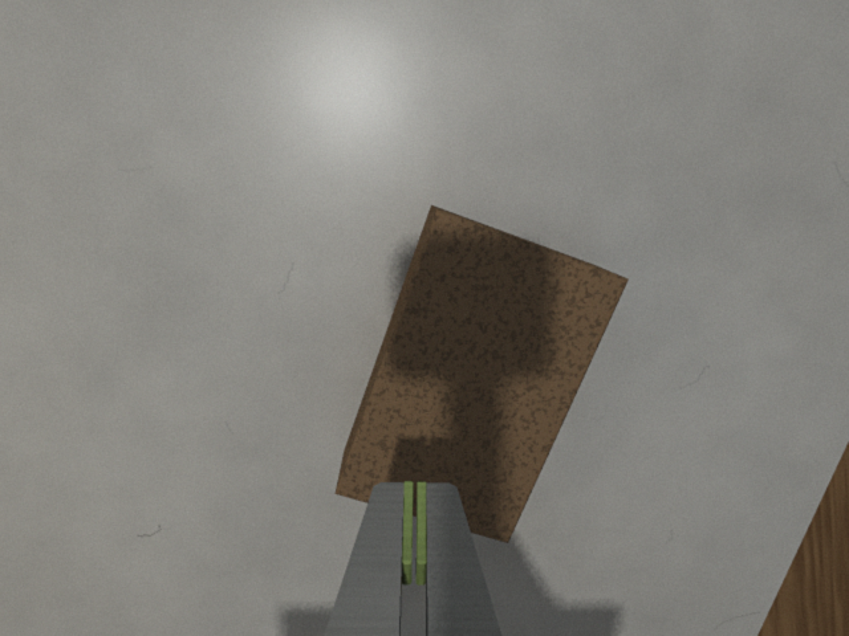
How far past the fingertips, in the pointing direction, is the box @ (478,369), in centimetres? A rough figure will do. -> 4 centimetres or so.
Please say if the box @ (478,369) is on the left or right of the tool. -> Right, no doubt.
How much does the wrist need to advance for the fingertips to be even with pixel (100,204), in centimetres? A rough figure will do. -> Approximately 8 centimetres.
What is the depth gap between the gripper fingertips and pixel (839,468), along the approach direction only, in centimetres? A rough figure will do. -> Close to 5 centimetres.
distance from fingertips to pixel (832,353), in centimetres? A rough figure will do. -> roughly 16 centimetres
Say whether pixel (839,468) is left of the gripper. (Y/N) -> N
